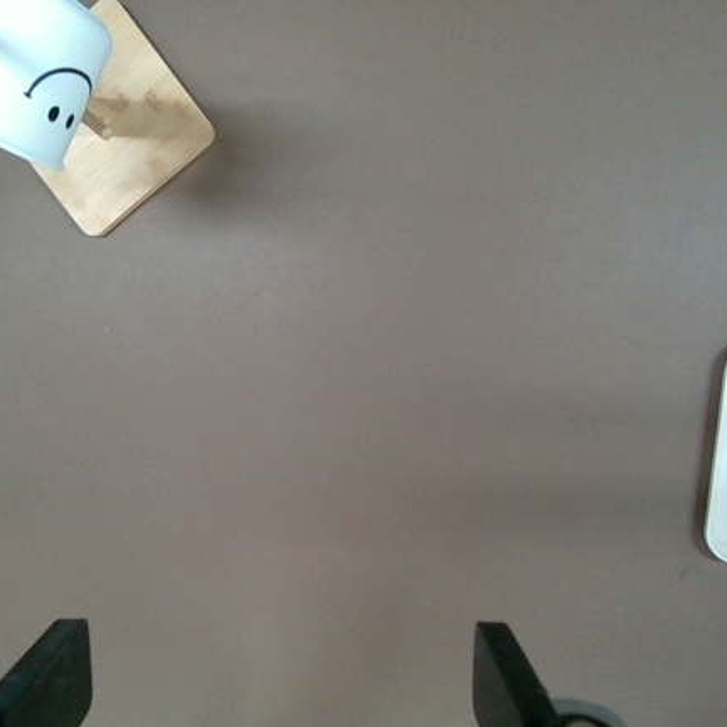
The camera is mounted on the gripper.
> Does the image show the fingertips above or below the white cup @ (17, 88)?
below
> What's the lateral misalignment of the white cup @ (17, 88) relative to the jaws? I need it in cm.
left by 15.7
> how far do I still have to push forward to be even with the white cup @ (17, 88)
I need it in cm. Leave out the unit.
20.9
